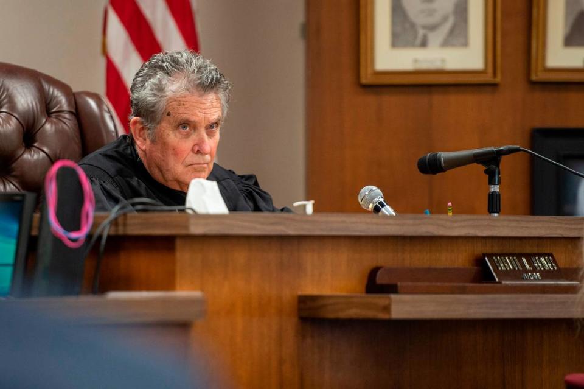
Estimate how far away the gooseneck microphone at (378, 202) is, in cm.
623.5
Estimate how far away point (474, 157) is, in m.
6.238
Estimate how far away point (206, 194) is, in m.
5.962
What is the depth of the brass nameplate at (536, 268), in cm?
601.9
